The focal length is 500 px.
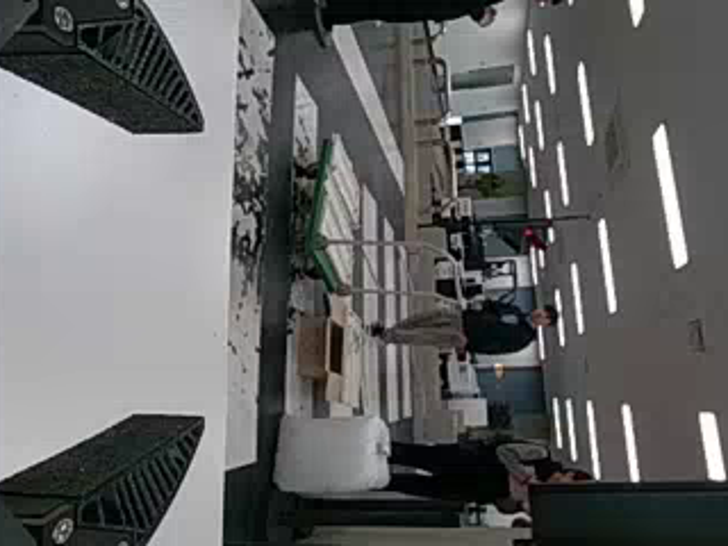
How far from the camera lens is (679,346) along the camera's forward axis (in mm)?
4206

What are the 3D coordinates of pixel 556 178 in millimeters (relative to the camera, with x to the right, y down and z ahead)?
(3738, -1837, 9419)

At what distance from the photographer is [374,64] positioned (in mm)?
5640

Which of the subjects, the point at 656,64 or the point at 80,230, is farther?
the point at 656,64

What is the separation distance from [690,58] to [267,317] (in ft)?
12.27

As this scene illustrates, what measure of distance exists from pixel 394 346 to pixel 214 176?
208.04 inches

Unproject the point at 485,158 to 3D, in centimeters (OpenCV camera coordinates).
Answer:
(250.6, -236.3, 1003.7)

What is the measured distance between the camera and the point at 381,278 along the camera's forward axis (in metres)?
5.23

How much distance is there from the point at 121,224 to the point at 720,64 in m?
4.08

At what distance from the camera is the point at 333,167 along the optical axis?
3061mm

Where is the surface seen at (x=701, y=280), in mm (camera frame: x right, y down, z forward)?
(2619, 62, 3693)

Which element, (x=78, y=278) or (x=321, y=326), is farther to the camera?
(x=321, y=326)

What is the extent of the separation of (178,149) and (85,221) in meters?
0.17

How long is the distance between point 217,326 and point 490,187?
1011.1cm

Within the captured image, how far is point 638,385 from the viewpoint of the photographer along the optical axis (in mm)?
5460

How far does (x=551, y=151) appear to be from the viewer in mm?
9320

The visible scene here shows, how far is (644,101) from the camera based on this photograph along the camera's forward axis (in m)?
4.73

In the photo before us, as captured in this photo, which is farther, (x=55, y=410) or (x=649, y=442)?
(x=649, y=442)

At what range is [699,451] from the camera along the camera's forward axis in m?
3.89

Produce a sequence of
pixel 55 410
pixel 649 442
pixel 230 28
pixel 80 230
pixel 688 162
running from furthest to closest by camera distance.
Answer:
pixel 649 442 > pixel 688 162 > pixel 230 28 > pixel 80 230 > pixel 55 410

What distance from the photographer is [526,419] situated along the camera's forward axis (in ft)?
39.36

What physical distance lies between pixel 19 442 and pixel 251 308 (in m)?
2.00

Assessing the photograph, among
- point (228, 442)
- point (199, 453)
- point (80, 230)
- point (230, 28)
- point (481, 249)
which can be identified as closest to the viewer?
point (80, 230)
